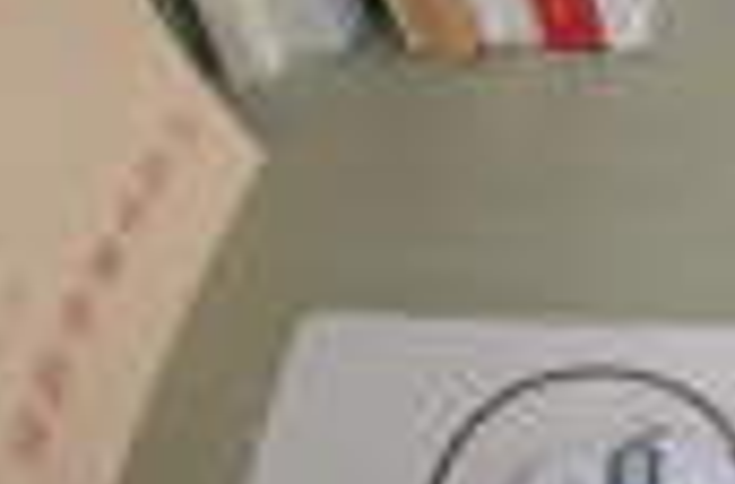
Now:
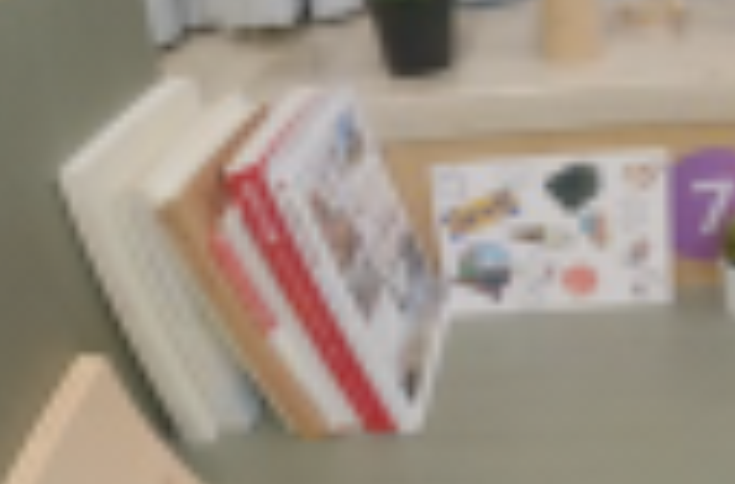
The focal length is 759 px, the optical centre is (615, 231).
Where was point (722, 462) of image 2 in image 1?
out of view
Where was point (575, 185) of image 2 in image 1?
out of view
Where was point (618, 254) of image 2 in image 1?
out of view
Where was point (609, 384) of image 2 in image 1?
out of view
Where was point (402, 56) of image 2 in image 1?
out of view
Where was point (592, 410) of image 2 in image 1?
out of view
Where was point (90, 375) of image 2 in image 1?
out of view
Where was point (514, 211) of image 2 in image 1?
out of view
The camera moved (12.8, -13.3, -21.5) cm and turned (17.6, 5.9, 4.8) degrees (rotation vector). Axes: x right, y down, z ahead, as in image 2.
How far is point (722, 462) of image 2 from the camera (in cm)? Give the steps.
Match in image 1: out of view, so can't triangulate
Depth by eye ≈ 54.1 cm
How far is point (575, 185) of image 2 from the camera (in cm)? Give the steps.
Match in image 1: out of view, so can't triangulate
Depth by eye ≈ 66.6 cm
